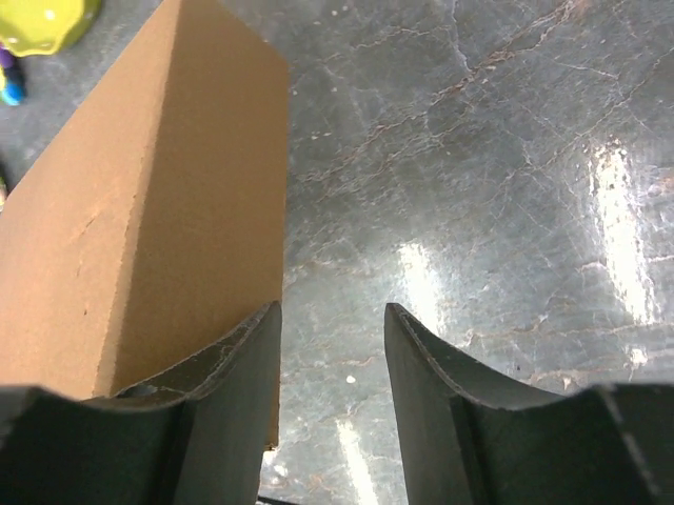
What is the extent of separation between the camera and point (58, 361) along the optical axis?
13.7cm

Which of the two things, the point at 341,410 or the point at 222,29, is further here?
the point at 341,410

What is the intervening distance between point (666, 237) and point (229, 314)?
0.223 meters

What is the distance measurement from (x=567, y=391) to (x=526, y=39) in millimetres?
212

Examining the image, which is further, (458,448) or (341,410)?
(341,410)

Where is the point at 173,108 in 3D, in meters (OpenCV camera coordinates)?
(-0.057, -0.051, 0.144)

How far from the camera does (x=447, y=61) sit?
0.233m

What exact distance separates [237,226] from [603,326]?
8.60 inches

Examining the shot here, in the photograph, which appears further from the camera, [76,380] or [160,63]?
[160,63]

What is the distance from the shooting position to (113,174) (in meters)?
0.149

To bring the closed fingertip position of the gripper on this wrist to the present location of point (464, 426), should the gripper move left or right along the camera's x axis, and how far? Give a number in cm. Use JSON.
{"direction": "right", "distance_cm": 2.1}

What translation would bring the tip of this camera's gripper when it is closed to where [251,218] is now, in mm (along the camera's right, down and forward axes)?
(-30, -34, 10)

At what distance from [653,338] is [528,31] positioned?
7.18 inches

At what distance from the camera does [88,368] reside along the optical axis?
117 millimetres

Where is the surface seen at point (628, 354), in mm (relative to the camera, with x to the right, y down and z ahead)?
(171, 59, 238)

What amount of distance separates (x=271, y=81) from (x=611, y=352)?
0.243 metres

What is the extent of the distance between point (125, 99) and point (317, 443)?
0.328 m

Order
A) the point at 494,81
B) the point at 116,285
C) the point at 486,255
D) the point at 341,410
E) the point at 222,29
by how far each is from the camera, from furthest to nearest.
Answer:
the point at 341,410, the point at 486,255, the point at 494,81, the point at 222,29, the point at 116,285

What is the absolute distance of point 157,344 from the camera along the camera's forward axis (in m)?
0.120

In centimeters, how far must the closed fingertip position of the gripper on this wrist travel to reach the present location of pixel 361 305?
16.5

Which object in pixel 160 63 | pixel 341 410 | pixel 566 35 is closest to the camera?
pixel 160 63

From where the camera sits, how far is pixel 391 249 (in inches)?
11.25

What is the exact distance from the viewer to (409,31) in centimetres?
23.7

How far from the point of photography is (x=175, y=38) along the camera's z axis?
0.152 meters

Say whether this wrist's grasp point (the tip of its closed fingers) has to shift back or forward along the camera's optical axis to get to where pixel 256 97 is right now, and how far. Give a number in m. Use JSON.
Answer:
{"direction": "forward", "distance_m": 0.029}

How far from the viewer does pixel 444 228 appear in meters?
0.264

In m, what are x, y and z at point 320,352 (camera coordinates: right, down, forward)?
(-0.012, 0.083, 0.344)
